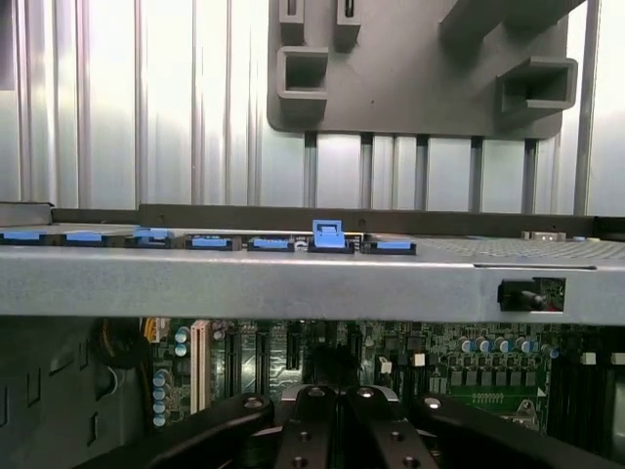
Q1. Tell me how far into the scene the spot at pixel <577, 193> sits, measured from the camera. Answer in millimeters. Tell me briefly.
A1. Relative to the camera, the spot at pixel <577, 193> sits at a depth of 279 millimeters.

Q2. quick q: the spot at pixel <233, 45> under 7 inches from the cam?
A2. No

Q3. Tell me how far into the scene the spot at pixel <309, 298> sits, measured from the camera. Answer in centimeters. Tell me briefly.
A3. The distance from the camera to the spot at pixel <309, 298> is 10.6 centimeters.

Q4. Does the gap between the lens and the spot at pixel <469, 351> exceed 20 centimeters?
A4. Yes

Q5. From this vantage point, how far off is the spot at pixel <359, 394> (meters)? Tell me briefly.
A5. Looking through the camera, the spot at pixel <359, 394> is about 0.108 meters away.

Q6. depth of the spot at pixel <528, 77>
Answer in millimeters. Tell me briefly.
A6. From the lens, the spot at pixel <528, 77> is about 242 millimeters away.

